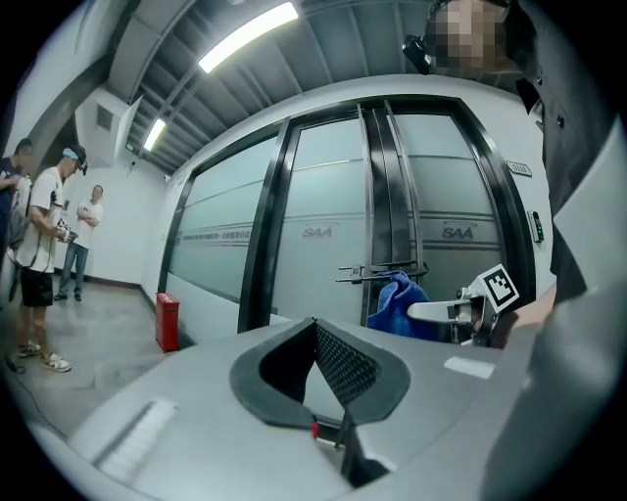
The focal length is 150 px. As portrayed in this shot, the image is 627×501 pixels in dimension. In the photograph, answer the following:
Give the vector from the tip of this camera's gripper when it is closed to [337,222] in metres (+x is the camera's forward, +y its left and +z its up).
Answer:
(0.779, -0.140, 0.215)

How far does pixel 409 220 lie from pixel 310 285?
2.262ft

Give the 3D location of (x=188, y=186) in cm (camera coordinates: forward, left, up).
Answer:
(202.8, 219.5, 110.3)

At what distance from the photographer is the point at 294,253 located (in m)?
0.949

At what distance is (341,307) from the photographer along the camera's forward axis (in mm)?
772

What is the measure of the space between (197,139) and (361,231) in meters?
3.464

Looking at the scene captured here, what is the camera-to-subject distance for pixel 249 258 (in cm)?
95.5

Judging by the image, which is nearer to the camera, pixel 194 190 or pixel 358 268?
pixel 358 268

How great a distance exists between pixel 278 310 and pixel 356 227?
71.1 centimetres

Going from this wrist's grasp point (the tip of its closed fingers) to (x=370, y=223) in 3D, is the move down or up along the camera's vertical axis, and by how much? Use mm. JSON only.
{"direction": "up", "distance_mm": 187}

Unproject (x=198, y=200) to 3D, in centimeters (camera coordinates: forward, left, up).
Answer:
(174.5, 164.3, 69.9)

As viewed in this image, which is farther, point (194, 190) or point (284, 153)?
point (194, 190)

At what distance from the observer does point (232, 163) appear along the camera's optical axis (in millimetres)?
1598

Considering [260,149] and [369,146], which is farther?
[260,149]

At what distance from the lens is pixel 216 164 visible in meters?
1.810

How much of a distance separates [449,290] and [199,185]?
3.041m

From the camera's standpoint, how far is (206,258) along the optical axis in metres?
1.345

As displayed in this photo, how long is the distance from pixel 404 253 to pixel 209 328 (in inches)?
66.47

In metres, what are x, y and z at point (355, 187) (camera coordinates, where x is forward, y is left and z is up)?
(0.897, -0.270, 0.400)

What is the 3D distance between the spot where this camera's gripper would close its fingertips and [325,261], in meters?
0.757

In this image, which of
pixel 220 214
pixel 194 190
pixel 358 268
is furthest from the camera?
pixel 194 190

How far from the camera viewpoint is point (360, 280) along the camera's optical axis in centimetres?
65.9

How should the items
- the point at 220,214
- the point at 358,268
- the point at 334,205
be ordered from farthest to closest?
1. the point at 220,214
2. the point at 334,205
3. the point at 358,268

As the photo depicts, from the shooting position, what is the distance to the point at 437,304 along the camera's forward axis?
0.178 metres

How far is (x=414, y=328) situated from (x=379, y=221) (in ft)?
2.250

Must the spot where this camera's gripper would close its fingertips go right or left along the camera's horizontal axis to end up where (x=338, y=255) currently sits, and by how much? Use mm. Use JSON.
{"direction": "right", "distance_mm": 137}

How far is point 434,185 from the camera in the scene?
0.712 metres
